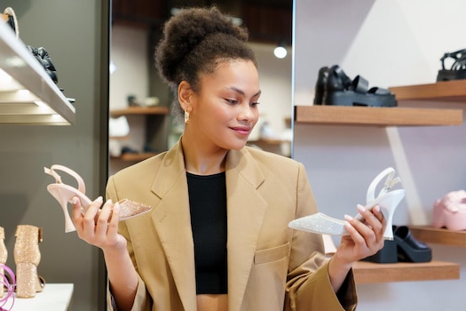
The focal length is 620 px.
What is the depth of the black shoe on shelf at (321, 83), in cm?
268.2
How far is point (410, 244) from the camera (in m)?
2.75
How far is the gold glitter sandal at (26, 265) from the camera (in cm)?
212.1
